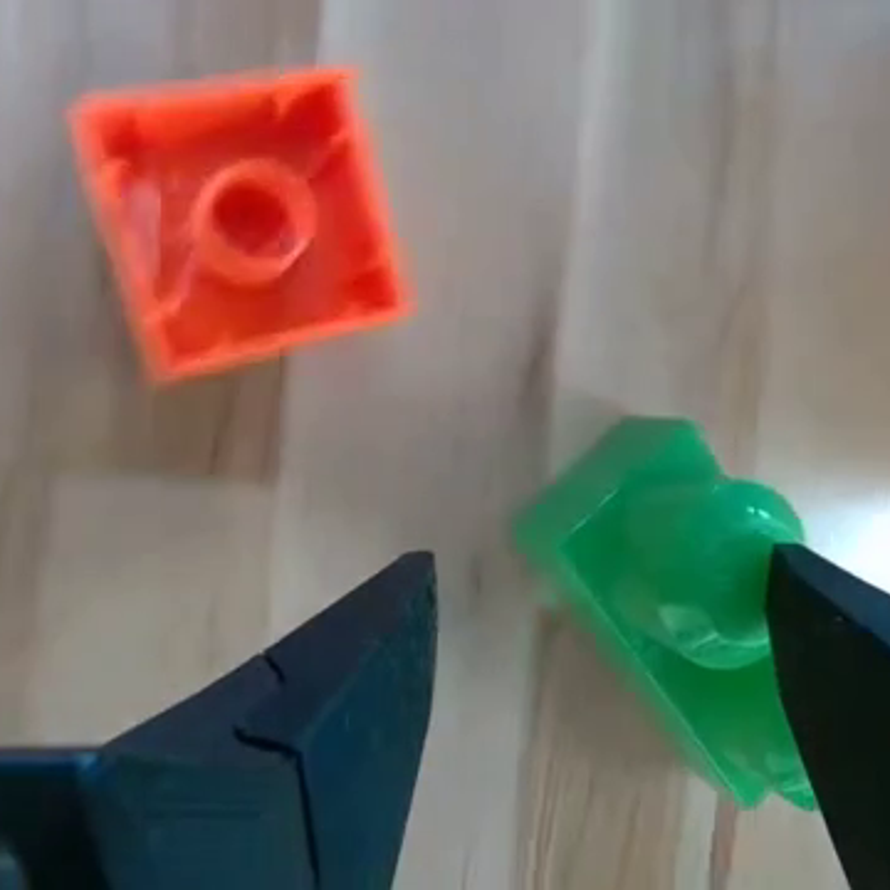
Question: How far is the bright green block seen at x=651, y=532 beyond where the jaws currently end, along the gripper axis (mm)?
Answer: 8 millimeters

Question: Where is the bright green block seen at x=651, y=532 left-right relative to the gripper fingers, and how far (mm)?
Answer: right: 7 millimeters

